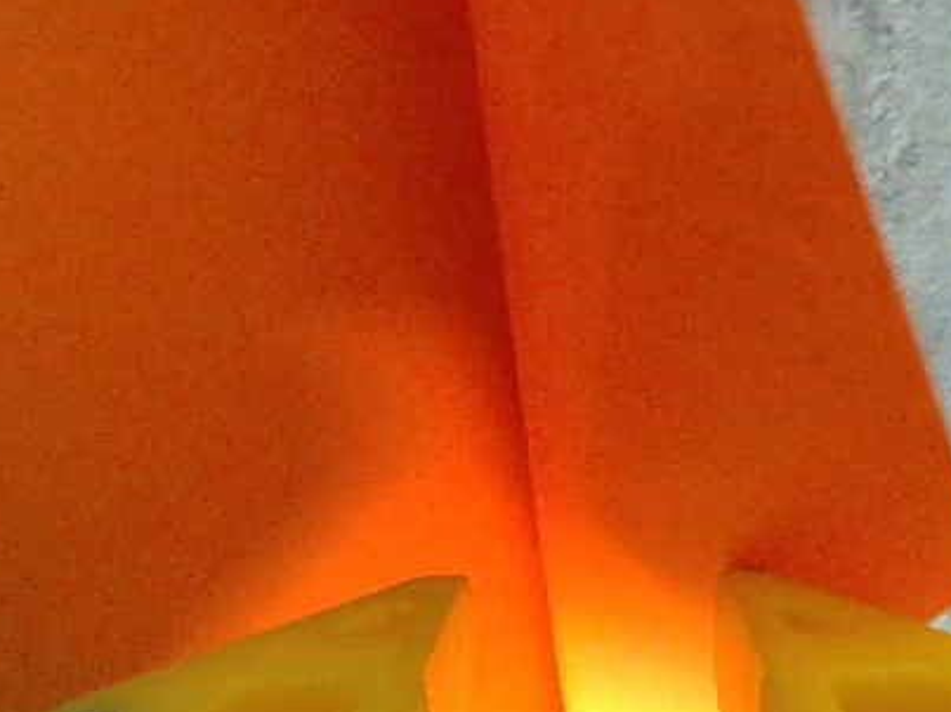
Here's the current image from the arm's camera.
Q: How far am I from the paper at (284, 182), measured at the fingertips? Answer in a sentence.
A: Distance from the claw tips to the paper at (284, 182) is estimated at 53 millimetres.
